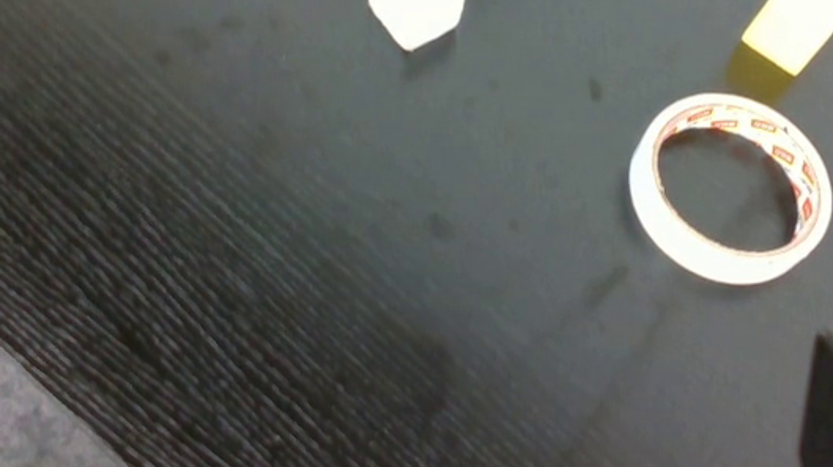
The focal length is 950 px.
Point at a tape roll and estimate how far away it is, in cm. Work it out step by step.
Pixel: (733, 113)
Edge pixels: (657, 117), (800, 260)
Size in the image = √((800 − 657)² + (260 − 117)²) = 202 px
Actual size ≈ 9.3 cm
Depth = focal length × actual size / size in the image = 950 × 9.3 / 202 = 43.7 cm
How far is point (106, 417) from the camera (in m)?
0.35
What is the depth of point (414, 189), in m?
0.43
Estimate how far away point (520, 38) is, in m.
0.49
